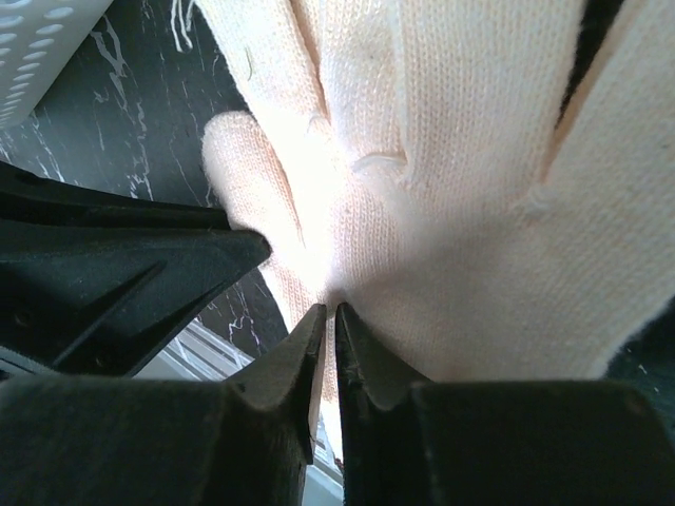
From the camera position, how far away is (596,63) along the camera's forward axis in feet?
0.210

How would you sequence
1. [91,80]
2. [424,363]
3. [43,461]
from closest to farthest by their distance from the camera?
[43,461]
[424,363]
[91,80]

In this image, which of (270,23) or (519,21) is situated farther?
(270,23)

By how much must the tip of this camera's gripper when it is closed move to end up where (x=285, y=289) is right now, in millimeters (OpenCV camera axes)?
(-18, -7, 11)

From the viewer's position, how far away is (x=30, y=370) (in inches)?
5.20

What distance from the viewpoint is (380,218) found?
10.6 cm

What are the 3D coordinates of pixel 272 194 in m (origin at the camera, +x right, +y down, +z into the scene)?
(-0.021, -0.020, 0.133)

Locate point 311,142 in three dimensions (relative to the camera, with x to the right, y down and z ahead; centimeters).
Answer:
(-0.7, -3.0, 10.9)

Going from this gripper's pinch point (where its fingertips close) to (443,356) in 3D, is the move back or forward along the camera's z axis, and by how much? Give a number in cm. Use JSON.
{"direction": "back", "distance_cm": 3.5}

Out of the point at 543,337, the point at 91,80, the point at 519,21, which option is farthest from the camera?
the point at 91,80

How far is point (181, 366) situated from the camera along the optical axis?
0.352 m

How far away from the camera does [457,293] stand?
0.102 m

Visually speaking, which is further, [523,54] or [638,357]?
[638,357]

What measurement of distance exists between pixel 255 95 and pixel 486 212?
0.070 metres

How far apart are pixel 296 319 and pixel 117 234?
70 millimetres

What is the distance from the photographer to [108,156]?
236 mm

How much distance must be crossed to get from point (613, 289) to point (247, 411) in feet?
0.222

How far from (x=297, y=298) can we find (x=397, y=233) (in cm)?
6.4

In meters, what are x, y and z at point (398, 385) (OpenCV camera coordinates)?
(0.011, 0.023, 0.076)

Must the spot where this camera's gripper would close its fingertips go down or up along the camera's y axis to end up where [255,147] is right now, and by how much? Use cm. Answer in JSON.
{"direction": "up", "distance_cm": 5.4}

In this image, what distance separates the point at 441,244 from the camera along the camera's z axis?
0.316 ft

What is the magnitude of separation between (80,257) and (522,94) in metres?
0.130

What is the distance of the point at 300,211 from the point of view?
0.131 m

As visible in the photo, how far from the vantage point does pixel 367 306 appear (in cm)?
12.7

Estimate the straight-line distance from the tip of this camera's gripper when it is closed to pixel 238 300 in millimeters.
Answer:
88

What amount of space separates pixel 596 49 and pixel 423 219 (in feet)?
0.146
